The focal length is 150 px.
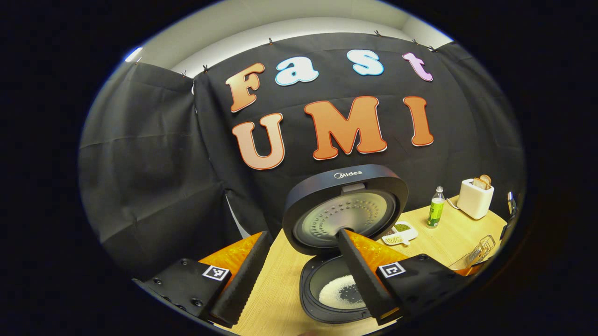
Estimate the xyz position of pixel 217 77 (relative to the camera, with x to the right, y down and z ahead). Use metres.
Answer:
(-0.589, -0.763, 0.750)

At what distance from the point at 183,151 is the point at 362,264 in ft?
3.03

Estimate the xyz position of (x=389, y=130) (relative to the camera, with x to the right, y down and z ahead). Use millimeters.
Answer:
(431, -220, 603)

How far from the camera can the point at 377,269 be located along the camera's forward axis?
64 millimetres

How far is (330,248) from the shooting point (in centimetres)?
30.0

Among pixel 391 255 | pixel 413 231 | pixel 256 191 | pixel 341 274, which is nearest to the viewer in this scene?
pixel 391 255

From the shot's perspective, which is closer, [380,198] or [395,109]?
[380,198]

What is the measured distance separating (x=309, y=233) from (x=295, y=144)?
54.3cm

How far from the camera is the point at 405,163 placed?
613 millimetres

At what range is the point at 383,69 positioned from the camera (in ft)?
1.73

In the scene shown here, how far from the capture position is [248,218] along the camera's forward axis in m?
0.99

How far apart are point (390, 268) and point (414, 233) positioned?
619 mm

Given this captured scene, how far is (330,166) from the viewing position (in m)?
0.71

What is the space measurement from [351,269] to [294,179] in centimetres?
70.3

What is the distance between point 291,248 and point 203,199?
0.58m

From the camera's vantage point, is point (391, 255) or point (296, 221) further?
point (296, 221)

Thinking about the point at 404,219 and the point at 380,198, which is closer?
the point at 380,198

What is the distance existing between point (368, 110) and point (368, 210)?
1.889 ft

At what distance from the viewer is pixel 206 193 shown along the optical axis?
756 mm

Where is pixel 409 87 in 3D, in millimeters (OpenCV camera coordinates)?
(589, -505, 516)

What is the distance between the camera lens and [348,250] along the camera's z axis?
0.11 meters

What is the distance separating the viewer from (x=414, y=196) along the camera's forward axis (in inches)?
24.73

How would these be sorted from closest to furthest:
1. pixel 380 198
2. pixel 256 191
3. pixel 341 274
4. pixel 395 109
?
pixel 380 198, pixel 341 274, pixel 395 109, pixel 256 191
